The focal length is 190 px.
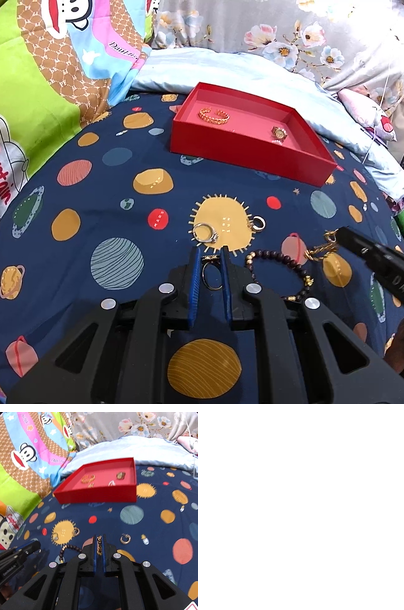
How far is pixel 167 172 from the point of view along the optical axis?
226 mm

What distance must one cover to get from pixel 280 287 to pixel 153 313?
133mm

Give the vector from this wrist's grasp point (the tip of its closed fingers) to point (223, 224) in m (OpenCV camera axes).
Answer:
(0.016, -0.012, 0.060)

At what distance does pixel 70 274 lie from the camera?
0.13m

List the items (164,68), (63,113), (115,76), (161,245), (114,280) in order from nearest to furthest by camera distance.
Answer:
(114,280) → (161,245) → (63,113) → (115,76) → (164,68)

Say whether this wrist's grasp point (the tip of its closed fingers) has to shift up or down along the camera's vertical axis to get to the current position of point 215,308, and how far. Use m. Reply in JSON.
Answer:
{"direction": "down", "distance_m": 0.050}

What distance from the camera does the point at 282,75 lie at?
2.755 feet

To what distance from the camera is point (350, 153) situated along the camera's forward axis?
1.434 feet

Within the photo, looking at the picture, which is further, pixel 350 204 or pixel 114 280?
pixel 350 204

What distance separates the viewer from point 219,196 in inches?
8.45

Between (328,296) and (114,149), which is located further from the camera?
(114,149)

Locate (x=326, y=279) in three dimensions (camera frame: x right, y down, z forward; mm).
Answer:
(134, 85, 163)

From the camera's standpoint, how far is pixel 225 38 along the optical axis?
826mm

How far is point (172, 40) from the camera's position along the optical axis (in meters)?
0.86

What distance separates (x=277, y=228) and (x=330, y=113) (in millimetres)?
710

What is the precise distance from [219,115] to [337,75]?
1141 millimetres

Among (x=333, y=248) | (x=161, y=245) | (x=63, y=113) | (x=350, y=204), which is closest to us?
(x=161, y=245)

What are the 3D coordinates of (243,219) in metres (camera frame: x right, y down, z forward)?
(0.044, 0.019, 0.199)

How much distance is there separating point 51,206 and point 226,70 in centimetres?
70.1

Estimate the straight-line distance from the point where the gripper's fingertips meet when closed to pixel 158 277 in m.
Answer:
0.05

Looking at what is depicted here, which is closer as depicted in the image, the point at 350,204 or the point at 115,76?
the point at 350,204

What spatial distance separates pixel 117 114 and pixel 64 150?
0.439 ft

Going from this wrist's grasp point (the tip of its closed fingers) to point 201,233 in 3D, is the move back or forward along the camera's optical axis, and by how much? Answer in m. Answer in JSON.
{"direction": "forward", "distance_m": 0.050}

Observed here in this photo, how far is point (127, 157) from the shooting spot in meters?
0.23

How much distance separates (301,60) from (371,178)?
0.95m

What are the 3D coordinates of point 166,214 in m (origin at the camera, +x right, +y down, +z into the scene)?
(-0.035, 0.013, 0.186)

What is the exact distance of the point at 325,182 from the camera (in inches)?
10.01
